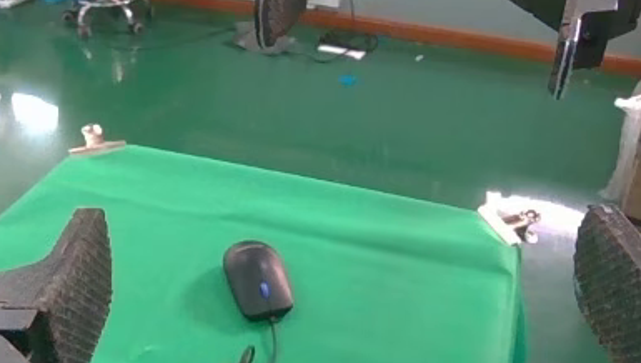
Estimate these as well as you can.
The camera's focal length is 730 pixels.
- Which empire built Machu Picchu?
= The Inca Empire
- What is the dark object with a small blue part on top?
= It is a wired computer mouse.
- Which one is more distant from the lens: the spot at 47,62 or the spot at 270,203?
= spot at 47,62
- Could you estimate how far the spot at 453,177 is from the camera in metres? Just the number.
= 2.29
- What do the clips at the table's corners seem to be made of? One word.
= Metal
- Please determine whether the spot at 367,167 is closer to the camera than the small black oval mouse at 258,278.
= nope
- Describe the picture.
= A black wired computer mouse lies on a table covered with a bright green cloth clipped at the corners, with gripper parts at the edges and a shiny green floor behind.
